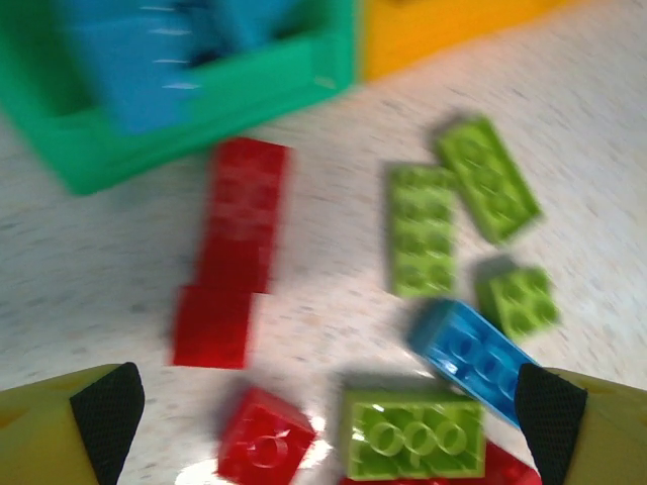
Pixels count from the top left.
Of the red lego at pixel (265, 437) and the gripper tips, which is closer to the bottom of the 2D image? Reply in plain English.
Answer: The red lego at pixel (265, 437) is closer to the bottom edge than the gripper tips.
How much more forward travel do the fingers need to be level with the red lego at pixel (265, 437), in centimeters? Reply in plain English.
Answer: Looking down the gripper's axis, the fingertips are behind the red lego at pixel (265, 437) by 3.6 cm.
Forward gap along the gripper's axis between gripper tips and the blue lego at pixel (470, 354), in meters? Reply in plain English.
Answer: Depth-wise, along the approach, the blue lego at pixel (470, 354) lies in front of the fingers by 0.074 m.
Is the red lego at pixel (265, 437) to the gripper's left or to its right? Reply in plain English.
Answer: Relative to the end effector, the red lego at pixel (265, 437) falls on the left.
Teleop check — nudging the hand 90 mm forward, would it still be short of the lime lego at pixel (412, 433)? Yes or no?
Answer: No
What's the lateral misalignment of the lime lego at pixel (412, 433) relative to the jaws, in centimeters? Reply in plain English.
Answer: The lateral shift required before the jaws line up with the lime lego at pixel (412, 433) is 3.8 cm right.
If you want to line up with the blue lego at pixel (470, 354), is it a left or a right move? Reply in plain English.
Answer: With the gripper as reference, the blue lego at pixel (470, 354) sits to the right.
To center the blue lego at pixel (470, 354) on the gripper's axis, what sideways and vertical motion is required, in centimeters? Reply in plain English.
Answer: In gripper coordinates, pointing the fingers straight at the blue lego at pixel (470, 354) calls for a shift of 6.7 cm right and 5.8 cm down.
